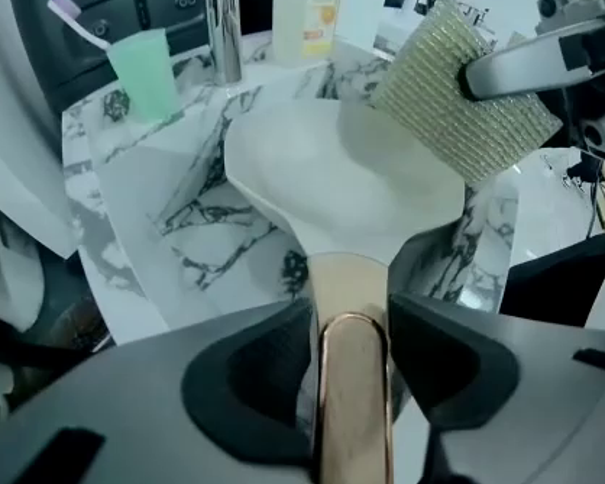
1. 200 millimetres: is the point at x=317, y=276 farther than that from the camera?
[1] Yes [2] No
[2]
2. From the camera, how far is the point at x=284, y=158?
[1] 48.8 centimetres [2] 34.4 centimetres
[2]
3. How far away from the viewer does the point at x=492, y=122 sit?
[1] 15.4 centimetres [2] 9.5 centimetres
[2]
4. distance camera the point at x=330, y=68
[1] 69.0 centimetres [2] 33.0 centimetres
[2]
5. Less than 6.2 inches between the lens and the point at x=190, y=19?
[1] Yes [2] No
[2]
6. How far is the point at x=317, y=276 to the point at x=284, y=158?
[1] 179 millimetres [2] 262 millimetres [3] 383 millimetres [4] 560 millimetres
[2]
